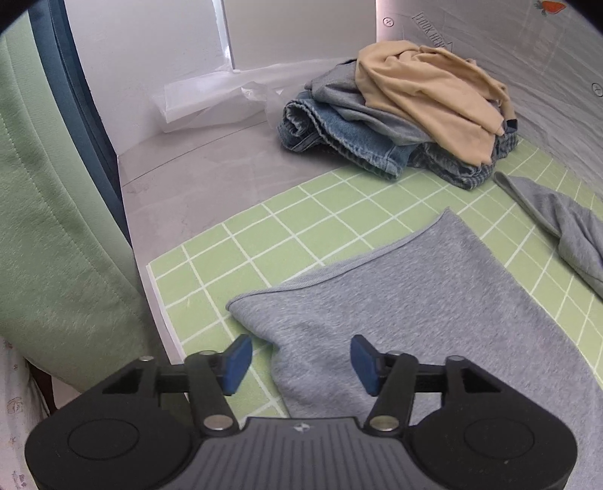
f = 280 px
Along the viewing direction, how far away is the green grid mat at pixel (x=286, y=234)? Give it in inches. It's roughly 10.7 inches from the lens.
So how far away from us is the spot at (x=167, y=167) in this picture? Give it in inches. 15.0 inches.
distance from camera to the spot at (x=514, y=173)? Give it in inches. Around 13.0 inches.
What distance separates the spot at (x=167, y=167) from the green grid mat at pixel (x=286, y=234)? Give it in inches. They're about 10.1 inches apart.
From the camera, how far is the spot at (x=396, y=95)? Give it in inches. Somewhere near 10.5 inches.
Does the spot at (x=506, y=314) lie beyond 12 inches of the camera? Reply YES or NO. NO
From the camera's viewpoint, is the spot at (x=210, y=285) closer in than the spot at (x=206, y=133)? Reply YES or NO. YES
